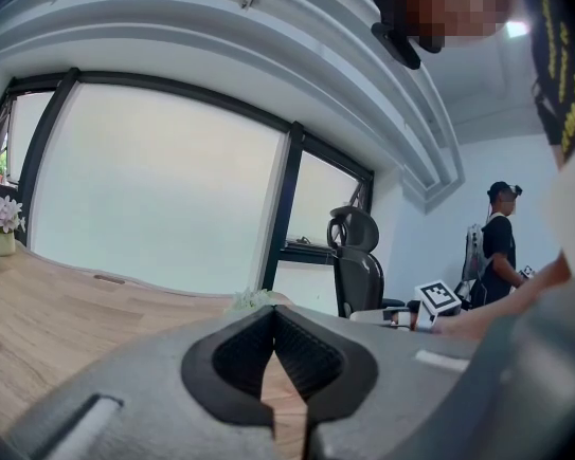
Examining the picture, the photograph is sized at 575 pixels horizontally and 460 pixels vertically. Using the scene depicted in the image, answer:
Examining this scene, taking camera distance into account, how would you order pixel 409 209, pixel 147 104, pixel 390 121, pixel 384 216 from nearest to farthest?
pixel 147 104 → pixel 390 121 → pixel 384 216 → pixel 409 209

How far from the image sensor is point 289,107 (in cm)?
85.6

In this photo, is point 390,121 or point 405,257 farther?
point 405,257

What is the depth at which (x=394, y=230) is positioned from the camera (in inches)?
48.73

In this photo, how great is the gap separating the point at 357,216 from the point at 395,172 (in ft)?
3.814

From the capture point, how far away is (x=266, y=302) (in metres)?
0.387

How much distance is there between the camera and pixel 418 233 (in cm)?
164.5

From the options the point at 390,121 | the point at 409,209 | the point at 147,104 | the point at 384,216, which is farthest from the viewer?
the point at 409,209

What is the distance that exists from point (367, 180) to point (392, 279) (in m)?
0.967

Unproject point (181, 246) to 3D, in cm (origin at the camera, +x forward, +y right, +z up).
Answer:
(79.6, -59.8, -9.6)

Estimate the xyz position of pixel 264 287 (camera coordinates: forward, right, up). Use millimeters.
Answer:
(951, -142, -356)

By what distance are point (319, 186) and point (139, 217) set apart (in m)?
1.287

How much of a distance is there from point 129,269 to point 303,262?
109.9cm

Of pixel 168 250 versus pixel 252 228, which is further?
pixel 252 228

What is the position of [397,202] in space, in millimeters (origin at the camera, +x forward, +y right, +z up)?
(1242, 953, 238)

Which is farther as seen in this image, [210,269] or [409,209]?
[409,209]

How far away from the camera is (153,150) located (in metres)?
0.673

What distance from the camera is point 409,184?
1459 millimetres

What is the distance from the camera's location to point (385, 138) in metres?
1.165

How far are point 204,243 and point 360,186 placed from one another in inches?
58.93

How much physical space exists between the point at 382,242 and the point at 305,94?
124.9 centimetres

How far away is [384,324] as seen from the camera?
0.743 ft

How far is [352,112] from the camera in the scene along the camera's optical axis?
0.944m
